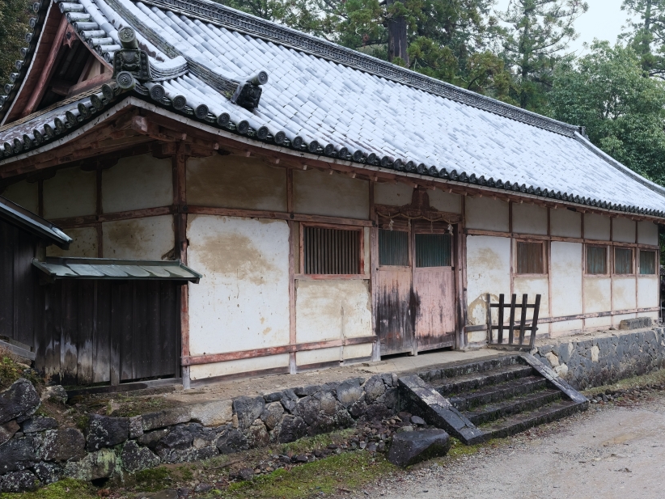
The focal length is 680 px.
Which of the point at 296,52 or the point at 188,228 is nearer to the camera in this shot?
the point at 188,228

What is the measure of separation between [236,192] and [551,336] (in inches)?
333

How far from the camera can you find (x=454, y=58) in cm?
2936

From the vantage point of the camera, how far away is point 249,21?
13277mm

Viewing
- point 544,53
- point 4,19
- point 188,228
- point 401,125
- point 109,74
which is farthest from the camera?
point 544,53

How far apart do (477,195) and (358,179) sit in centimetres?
236

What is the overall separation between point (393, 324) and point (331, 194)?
95.5 inches

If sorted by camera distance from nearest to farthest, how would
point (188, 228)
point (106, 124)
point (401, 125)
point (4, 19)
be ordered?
1. point (106, 124)
2. point (188, 228)
3. point (401, 125)
4. point (4, 19)

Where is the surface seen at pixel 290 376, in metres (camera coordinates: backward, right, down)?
(-8.94, -0.54, 1.66)

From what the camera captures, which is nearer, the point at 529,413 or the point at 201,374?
the point at 201,374

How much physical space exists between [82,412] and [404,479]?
3.55 meters

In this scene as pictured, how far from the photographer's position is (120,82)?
243 inches

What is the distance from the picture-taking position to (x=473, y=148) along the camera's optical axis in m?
13.7

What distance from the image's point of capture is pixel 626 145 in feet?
86.0

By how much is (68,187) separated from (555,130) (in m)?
15.7

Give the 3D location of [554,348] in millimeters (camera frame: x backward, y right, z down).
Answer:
(-12961, 4380, 1965)

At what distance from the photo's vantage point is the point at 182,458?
7157 mm

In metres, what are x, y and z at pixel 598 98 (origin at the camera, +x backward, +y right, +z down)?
(-27.36, 11.12, -6.34)

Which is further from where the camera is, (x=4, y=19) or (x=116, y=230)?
(x=4, y=19)

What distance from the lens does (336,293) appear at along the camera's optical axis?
32.2 ft

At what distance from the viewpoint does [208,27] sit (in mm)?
12470

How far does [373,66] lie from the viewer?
51.3 feet

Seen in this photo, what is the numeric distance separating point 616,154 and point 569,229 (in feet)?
41.8
